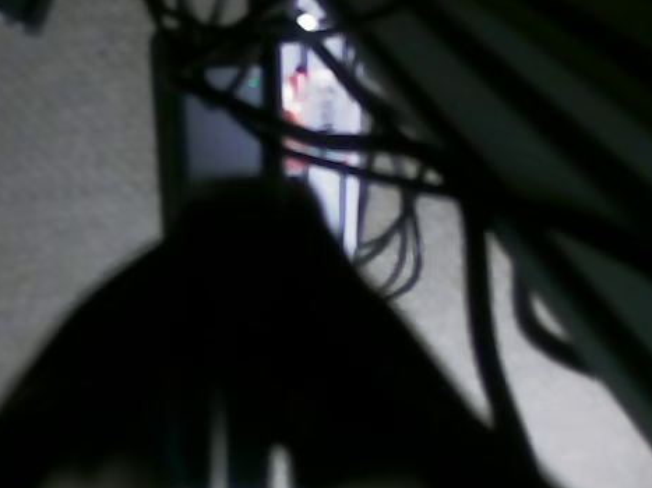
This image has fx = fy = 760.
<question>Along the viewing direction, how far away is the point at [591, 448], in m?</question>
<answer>about 0.985 m</answer>
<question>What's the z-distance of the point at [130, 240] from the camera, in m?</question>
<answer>about 0.667 m</answer>
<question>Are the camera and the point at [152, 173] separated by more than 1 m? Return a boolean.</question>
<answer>false</answer>
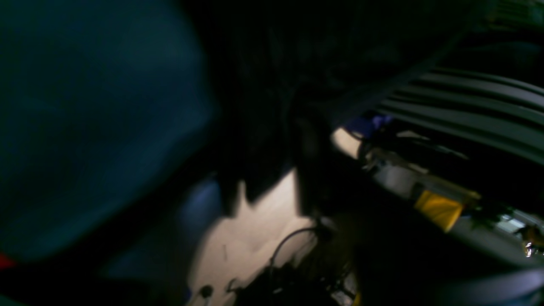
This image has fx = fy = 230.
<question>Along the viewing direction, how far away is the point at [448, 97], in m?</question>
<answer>about 0.288 m</answer>
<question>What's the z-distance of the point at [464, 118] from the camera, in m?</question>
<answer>about 0.281 m</answer>
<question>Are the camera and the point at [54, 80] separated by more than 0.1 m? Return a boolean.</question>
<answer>false</answer>
